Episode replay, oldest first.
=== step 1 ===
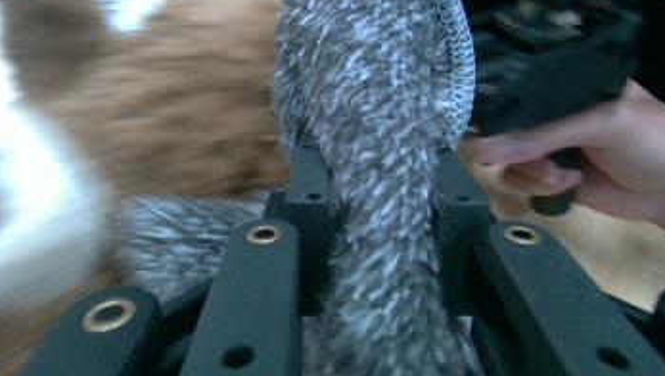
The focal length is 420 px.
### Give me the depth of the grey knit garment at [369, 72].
Along the camera's viewing axis, the grey knit garment at [369, 72] is 0.094 meters out.

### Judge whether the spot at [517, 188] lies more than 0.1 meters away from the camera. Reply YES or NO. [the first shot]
YES.

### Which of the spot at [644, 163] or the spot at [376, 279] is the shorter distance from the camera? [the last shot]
The nearer to the camera, of the spot at [644, 163] and the spot at [376, 279], is the spot at [376, 279].

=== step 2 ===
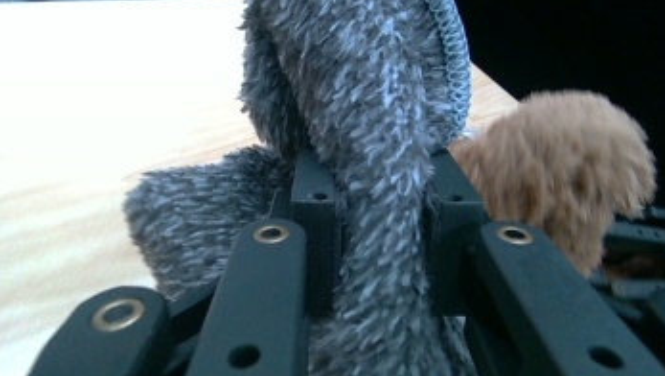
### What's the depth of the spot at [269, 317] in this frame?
From where the picture was taken, the spot at [269, 317] is about 0.058 meters away.

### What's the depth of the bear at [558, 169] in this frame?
Relative to the camera, the bear at [558, 169] sits at a depth of 0.145 meters.

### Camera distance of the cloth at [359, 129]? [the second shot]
The cloth at [359, 129] lies at roughly 0.089 meters from the camera.

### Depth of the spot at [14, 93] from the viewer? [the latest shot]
Along the camera's viewing axis, the spot at [14, 93] is 0.297 meters out.

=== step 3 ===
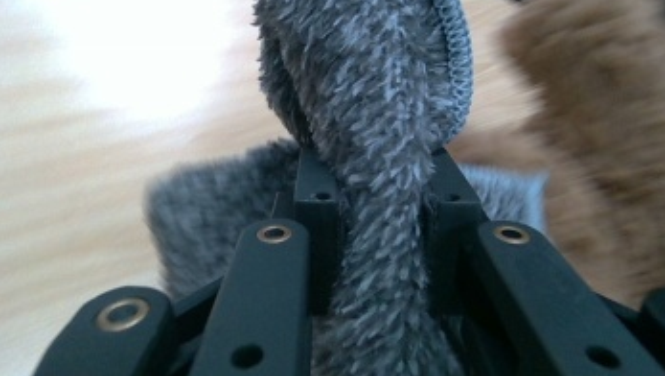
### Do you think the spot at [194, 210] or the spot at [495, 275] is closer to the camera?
Between the spot at [194, 210] and the spot at [495, 275], the one closer to the camera is the spot at [495, 275].

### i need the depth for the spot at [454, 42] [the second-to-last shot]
The estimated depth of the spot at [454, 42] from the camera is 0.102 meters.

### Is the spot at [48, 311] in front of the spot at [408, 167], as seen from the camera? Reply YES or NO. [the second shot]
NO.

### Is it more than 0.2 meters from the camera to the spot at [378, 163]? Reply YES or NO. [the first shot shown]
NO.

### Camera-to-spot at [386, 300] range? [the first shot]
By my estimate, the spot at [386, 300] is 0.074 meters from the camera.

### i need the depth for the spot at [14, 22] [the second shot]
Seen from the camera, the spot at [14, 22] lies at a depth of 0.342 meters.

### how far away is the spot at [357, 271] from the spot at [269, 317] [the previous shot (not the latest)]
The estimated distance from the spot at [357, 271] to the spot at [269, 317] is 0.030 meters.

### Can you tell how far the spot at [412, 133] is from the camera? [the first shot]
The spot at [412, 133] lies at roughly 0.088 meters from the camera.

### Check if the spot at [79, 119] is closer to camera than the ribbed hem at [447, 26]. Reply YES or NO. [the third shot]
NO.

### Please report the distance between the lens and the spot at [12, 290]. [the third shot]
In camera coordinates, the spot at [12, 290] has a depth of 0.201 meters.

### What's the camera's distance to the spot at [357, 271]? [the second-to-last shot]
The distance from the camera to the spot at [357, 271] comes out to 0.084 meters.

